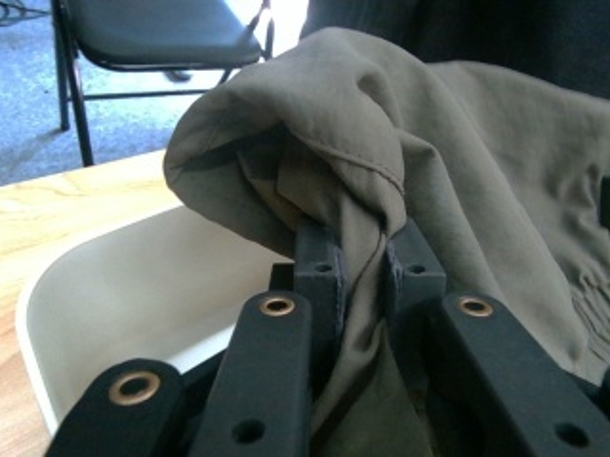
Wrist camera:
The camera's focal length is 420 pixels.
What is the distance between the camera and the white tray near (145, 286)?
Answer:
0.211 m
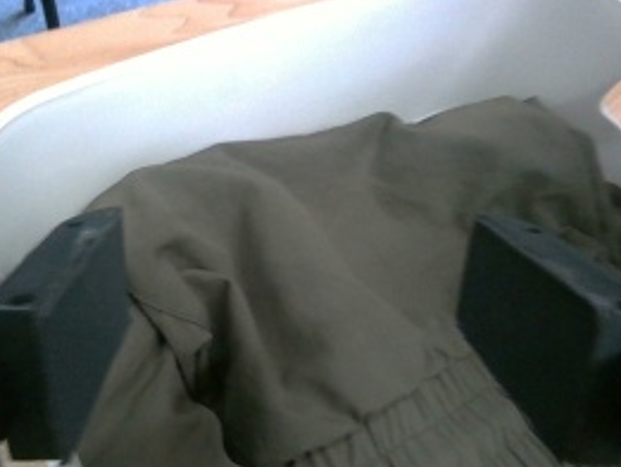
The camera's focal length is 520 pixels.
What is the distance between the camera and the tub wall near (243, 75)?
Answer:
0.181 m
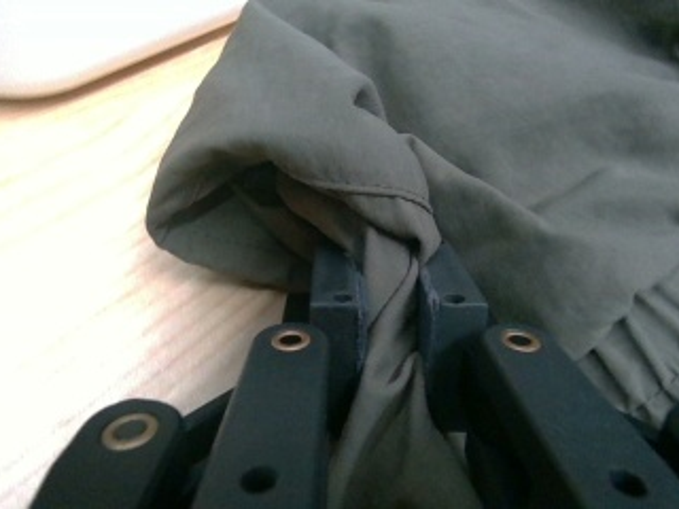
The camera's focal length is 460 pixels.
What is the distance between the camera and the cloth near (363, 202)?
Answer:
0.089 m
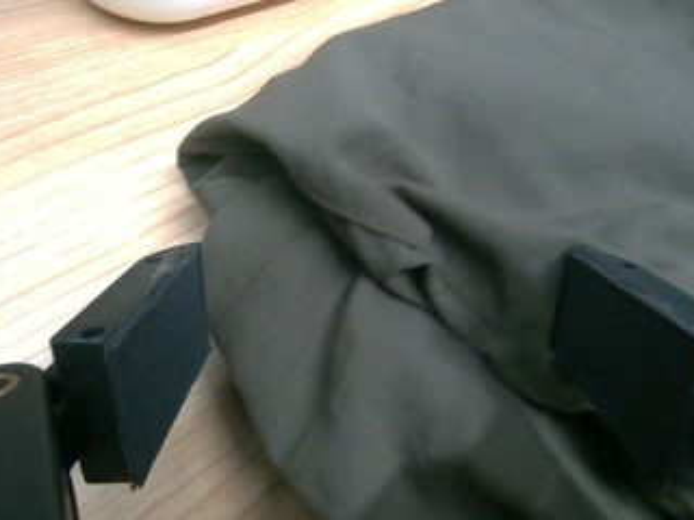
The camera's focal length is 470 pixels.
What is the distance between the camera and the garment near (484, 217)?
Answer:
0.091 m
